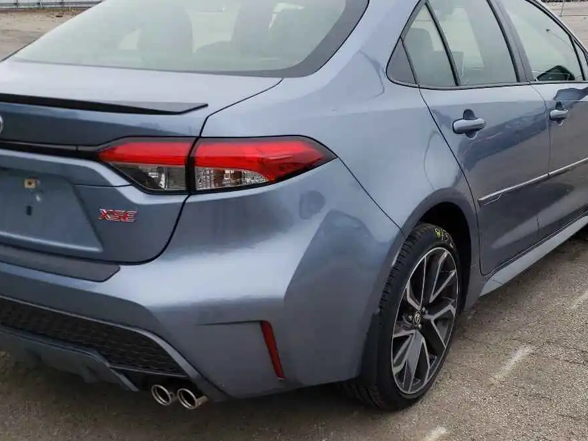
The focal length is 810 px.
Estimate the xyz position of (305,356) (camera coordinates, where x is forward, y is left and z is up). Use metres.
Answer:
(2.47, -0.04, -0.42)

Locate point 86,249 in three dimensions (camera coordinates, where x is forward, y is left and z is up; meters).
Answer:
(2.36, 0.60, -0.09)

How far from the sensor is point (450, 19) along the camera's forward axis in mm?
3422

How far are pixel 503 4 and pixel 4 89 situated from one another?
96.5 inches

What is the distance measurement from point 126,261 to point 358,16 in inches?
50.5

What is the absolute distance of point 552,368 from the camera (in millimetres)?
3415

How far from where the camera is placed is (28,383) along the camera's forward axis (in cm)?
323

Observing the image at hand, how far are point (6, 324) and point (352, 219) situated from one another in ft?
3.72

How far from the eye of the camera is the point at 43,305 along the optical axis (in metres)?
2.41

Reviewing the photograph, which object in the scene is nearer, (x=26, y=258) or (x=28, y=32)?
(x=26, y=258)

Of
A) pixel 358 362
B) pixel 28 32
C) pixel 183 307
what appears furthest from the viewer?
pixel 28 32

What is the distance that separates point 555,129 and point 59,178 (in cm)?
252

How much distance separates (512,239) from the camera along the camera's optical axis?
12.0 feet

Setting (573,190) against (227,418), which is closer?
(227,418)

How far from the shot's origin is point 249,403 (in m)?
3.08

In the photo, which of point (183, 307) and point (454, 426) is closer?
point (183, 307)

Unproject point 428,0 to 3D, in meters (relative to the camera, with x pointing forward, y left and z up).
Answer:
(3.29, -0.55, 0.89)

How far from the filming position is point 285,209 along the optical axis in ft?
7.61

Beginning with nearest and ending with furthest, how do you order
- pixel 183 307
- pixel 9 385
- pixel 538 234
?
1. pixel 183 307
2. pixel 9 385
3. pixel 538 234

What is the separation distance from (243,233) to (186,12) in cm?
132

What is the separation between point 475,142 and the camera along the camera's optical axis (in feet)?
10.5

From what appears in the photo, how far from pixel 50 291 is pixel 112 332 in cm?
23

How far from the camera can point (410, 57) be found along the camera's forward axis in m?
3.02
